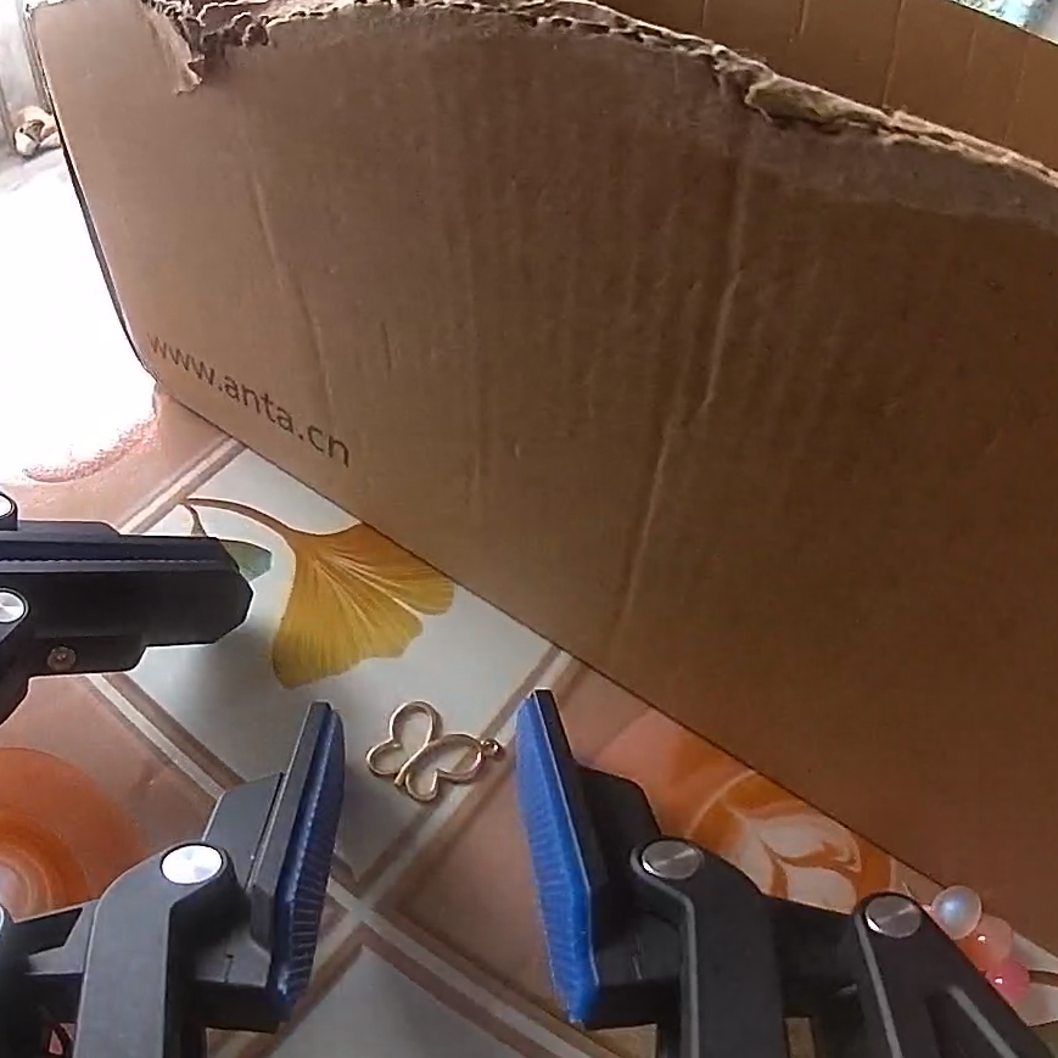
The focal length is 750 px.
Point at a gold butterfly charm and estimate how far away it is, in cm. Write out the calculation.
Position in the image: (415, 772)
Opposite edges: (389, 729), (472, 781)
Span in the image = √((472 - 389)² + (781 - 729)²) = 98 px
Physical span ≈ 1.8 cm
Depth = focal length × physical span / span in the image = 750 × 1.8 / 98 = 13.8 cm
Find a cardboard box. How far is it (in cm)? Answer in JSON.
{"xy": [969, 476], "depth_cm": 6.1}
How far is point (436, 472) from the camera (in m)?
0.13
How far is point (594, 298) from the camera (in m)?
0.08
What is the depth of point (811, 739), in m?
0.10
